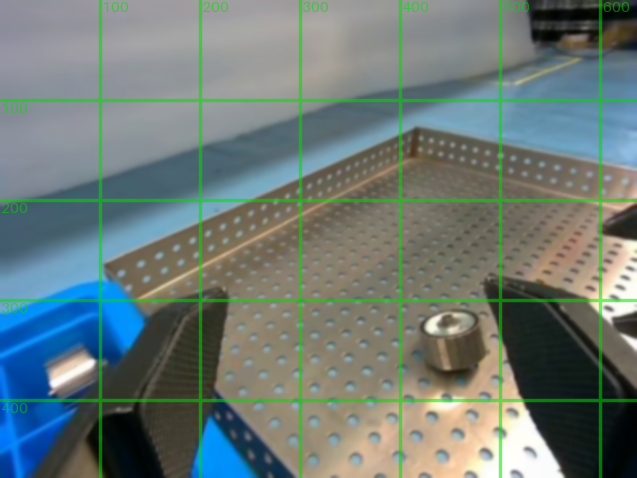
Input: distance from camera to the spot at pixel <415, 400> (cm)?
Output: About 22.2 centimetres
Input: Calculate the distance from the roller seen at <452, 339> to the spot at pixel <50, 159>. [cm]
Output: About 48.6 centimetres
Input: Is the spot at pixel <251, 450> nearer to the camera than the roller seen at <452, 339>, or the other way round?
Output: The spot at pixel <251, 450>
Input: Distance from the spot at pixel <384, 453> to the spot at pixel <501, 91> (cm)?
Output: About 78.3 centimetres
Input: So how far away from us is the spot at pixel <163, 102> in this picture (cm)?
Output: About 51.3 centimetres
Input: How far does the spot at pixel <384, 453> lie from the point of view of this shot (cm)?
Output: About 19.7 centimetres
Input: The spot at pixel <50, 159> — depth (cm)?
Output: About 45.7 centimetres
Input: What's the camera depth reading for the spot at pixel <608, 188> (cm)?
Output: About 37.7 centimetres
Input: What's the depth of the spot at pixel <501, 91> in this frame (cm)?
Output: About 77.5 centimetres
